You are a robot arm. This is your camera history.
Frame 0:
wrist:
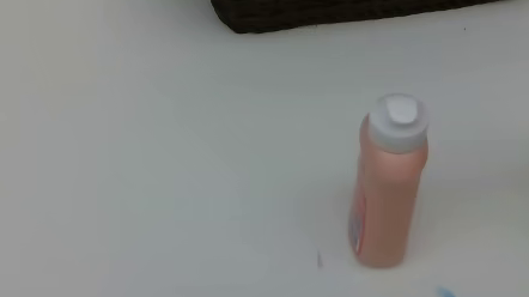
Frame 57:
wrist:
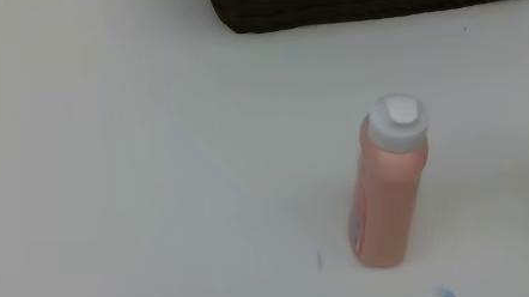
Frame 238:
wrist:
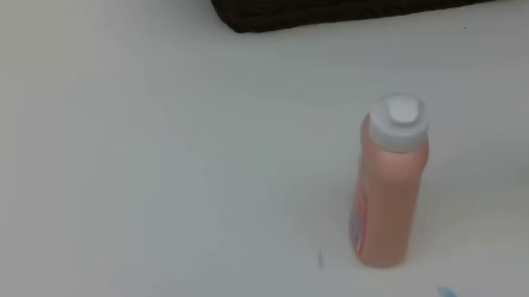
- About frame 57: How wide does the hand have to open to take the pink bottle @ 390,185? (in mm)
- I'd estimate 32 millimetres.
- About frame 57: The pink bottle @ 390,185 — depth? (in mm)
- Around 358 millimetres.
